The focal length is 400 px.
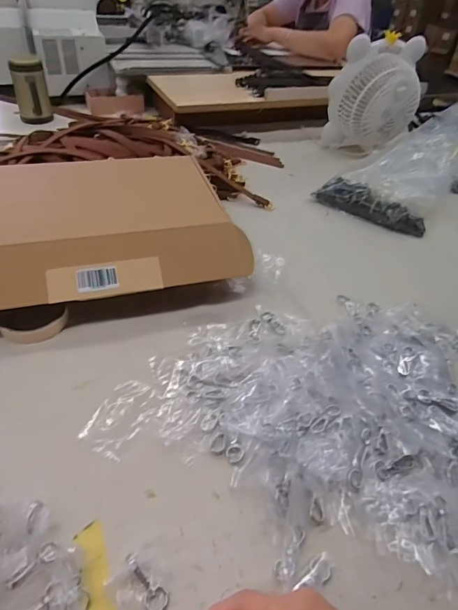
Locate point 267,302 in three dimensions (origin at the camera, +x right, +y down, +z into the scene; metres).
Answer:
(0.056, -0.004, 0.584)

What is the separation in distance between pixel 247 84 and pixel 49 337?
3.277 feet

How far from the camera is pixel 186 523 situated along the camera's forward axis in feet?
1.172

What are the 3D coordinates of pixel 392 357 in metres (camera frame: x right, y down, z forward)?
(0.202, 0.065, 0.499)

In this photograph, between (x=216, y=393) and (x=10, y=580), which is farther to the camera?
(x=216, y=393)

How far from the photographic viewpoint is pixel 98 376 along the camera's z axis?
471 mm

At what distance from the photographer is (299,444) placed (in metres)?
0.394

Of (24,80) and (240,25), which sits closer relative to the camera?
(24,80)

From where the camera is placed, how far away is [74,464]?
0.388 m

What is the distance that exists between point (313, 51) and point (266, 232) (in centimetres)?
114.2

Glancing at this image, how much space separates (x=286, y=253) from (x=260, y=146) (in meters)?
0.483

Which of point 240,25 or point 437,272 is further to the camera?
point 240,25

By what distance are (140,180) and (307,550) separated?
54.2 centimetres

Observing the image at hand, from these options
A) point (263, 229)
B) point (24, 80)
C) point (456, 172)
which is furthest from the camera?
point (24, 80)

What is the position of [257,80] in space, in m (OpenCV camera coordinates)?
(0.083, -0.656, 1.178)

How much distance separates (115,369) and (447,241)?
2.235 ft

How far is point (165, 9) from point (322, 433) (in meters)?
1.623

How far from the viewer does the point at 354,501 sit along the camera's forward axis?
37.1cm

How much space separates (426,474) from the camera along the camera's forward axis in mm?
396

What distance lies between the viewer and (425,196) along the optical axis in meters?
0.843

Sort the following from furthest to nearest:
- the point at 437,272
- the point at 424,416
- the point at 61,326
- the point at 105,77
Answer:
the point at 105,77 > the point at 437,272 > the point at 61,326 > the point at 424,416

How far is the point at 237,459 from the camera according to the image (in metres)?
0.399

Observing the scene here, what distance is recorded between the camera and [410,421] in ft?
1.416
